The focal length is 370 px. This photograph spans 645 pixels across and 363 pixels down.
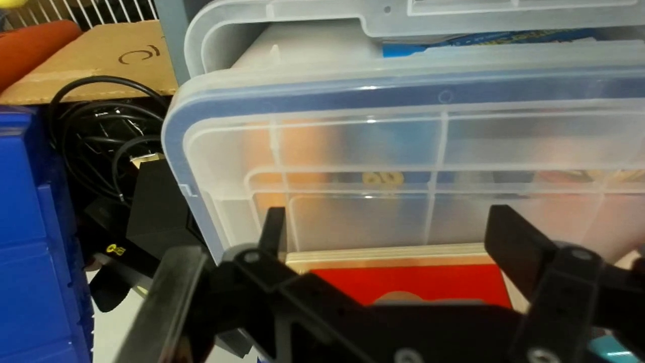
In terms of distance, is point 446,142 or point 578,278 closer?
point 578,278

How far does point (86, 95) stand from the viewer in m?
0.35

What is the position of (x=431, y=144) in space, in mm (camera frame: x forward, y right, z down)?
(185, 55, -18)

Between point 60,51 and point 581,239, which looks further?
point 60,51

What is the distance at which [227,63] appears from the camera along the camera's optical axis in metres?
0.25

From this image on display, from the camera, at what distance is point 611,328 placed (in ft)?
0.38

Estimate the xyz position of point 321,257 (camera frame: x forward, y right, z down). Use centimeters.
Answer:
(24.7, 0.0, 5.1)

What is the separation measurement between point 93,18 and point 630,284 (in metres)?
0.72

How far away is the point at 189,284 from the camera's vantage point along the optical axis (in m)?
0.10

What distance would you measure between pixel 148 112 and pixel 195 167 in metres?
0.15

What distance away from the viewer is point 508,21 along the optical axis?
0.20m

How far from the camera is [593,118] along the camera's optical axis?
0.17 metres

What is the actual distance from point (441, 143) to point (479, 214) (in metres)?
0.06

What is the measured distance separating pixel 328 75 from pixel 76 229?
37.9 cm

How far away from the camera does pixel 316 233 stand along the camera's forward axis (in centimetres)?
24.0

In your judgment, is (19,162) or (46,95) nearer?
(19,162)

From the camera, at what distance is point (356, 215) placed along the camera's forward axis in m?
0.23

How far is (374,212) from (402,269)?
0.04m

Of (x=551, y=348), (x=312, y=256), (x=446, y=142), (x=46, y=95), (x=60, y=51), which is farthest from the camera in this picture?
(x=60, y=51)

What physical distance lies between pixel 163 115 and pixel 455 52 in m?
0.27

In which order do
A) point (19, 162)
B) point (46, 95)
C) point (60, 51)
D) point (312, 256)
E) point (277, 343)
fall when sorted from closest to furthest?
point (277, 343)
point (312, 256)
point (19, 162)
point (46, 95)
point (60, 51)

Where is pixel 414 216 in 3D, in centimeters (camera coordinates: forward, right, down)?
(22.2, 5.6, 2.1)

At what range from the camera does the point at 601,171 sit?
0.618 feet
